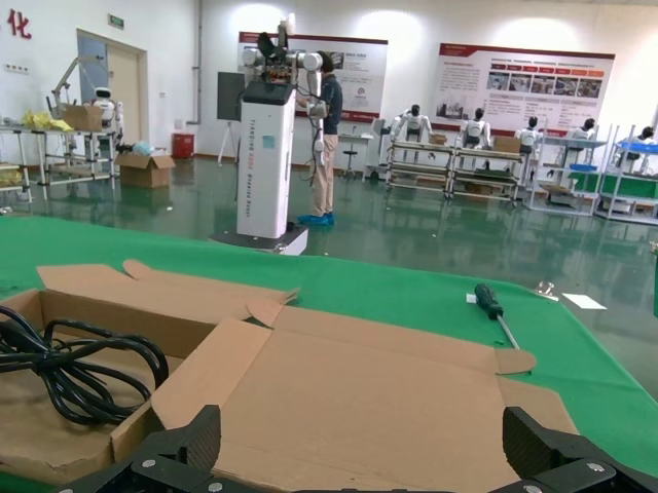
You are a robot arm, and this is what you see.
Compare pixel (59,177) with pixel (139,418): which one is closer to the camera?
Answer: pixel (139,418)
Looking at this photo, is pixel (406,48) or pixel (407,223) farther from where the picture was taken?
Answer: pixel (406,48)
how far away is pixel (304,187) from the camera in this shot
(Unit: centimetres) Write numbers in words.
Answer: five hundred eleven centimetres
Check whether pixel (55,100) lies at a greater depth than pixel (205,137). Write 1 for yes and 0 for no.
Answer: 0
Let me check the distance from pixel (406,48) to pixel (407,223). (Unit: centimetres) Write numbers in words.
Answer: three hundred five centimetres
